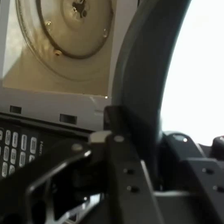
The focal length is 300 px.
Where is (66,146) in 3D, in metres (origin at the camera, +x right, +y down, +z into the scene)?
(-0.018, 0.014, 0.119)

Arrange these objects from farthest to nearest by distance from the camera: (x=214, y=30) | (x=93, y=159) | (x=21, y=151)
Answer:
(x=21, y=151)
(x=214, y=30)
(x=93, y=159)

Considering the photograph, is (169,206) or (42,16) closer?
(169,206)

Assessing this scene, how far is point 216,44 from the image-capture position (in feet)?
0.703

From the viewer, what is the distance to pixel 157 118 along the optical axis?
0.130m

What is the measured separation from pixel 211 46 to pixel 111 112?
9.8 cm

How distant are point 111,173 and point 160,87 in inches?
1.81

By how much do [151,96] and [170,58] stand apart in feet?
0.058

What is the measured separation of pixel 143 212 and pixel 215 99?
0.161m

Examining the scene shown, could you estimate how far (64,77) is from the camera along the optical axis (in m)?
0.499

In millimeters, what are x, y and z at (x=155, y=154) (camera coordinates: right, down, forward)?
(18, 18, 134)

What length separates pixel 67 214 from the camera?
12.1 cm

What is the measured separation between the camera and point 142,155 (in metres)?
0.138

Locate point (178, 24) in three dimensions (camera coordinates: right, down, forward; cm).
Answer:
(2.7, -3.5, 12.5)

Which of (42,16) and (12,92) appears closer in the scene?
(12,92)

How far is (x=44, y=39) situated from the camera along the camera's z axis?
474 mm

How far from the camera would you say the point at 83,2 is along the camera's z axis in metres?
0.534

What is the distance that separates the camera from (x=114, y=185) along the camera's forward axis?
94 mm

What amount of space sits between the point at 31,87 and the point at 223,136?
14.17 inches

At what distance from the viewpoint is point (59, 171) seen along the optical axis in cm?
10.7

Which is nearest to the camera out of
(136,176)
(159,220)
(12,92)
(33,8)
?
(159,220)

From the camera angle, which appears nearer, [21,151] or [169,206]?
[169,206]

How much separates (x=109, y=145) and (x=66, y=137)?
16.4cm
